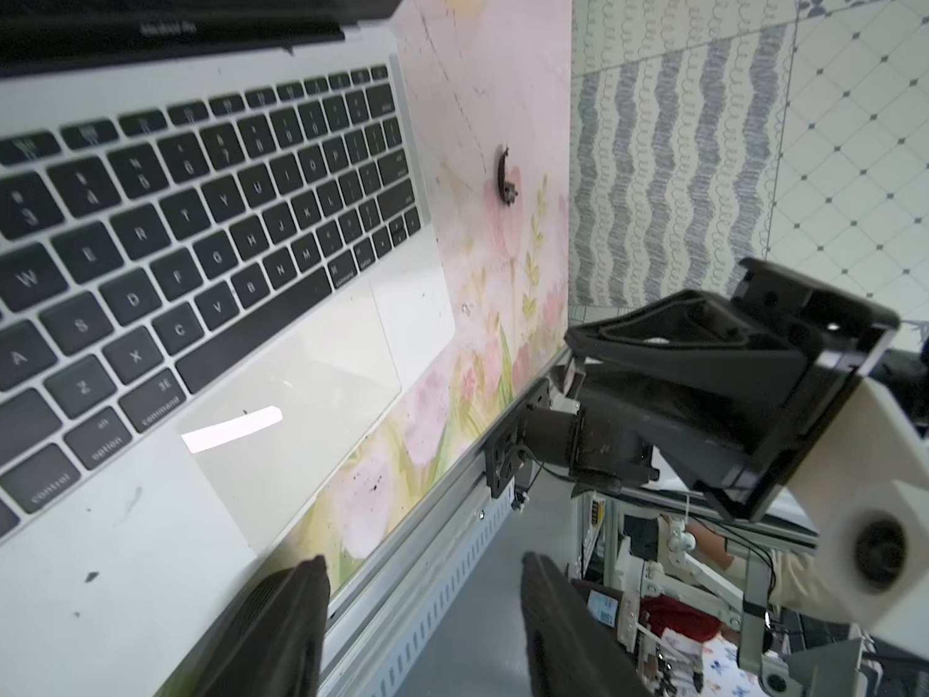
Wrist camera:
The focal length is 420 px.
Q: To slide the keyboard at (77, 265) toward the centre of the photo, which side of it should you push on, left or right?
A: left
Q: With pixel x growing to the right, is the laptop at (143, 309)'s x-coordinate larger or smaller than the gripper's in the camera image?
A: smaller
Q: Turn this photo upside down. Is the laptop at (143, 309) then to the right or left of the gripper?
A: right
